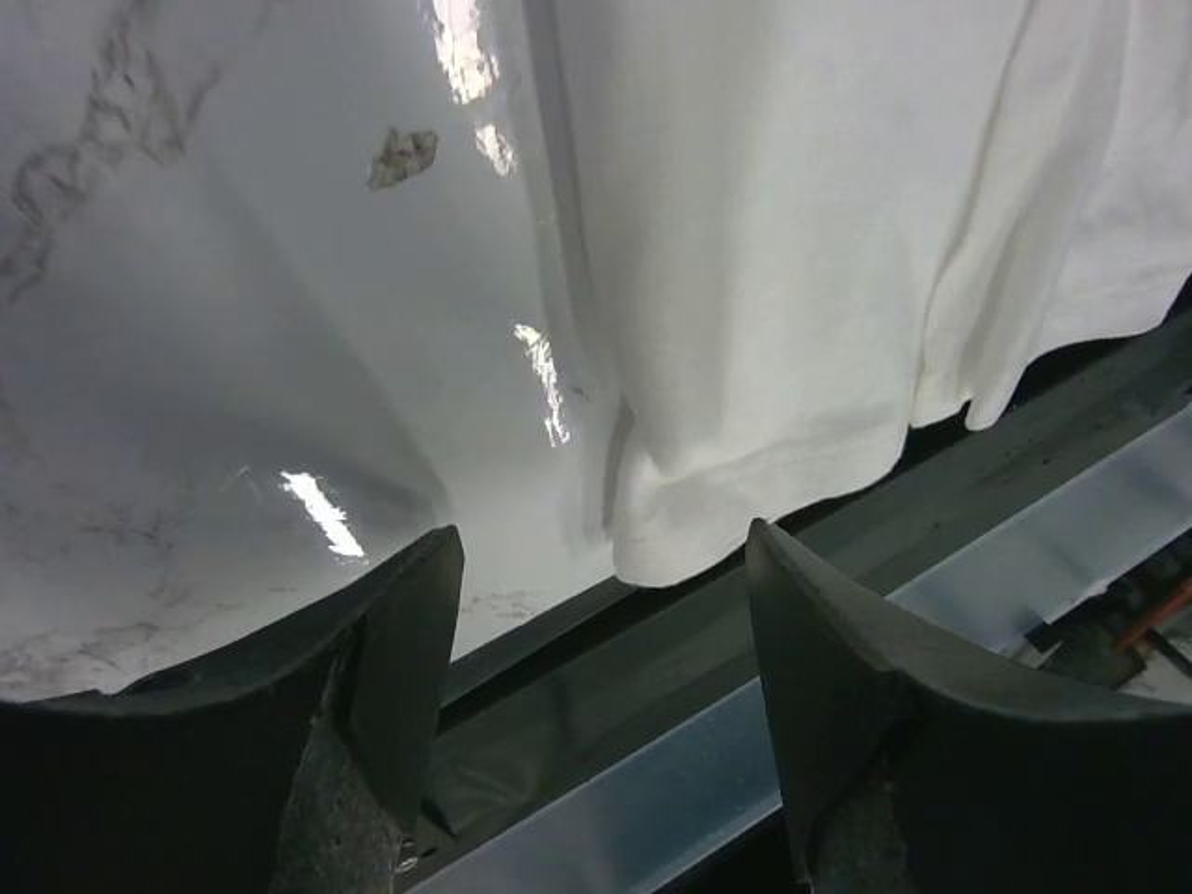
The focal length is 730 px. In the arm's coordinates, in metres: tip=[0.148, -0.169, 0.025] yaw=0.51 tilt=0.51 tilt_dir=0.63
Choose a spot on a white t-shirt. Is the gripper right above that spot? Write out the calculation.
White t-shirt: pixel (853, 205)
Where the gripper would land: (548, 467)
Offset right in the picture ~ 0.067 m
Offset up in the picture ~ 0.048 m
Picture right, in the arm's axes = (cos(yaw), sin(yaw)) = (cos(0.51), sin(0.51)) = (0.873, 0.488)
Picture up, in the arm's axes = (-sin(yaw), cos(yaw)) = (-0.488, 0.873)
Move = offset right * picture right + offset up * picture up = 0.067 * (0.873, 0.488) + 0.048 * (-0.488, 0.873) = (0.035, 0.075) m
Goal = tip + move = (0.148, -0.169) + (0.035, 0.075) = (0.183, -0.094) m
Length of the move = sqrt(0.035**2 + 0.075**2) = 0.083 m
Lined up (within 0.02 m)? 0.083 >= 0.02, so no
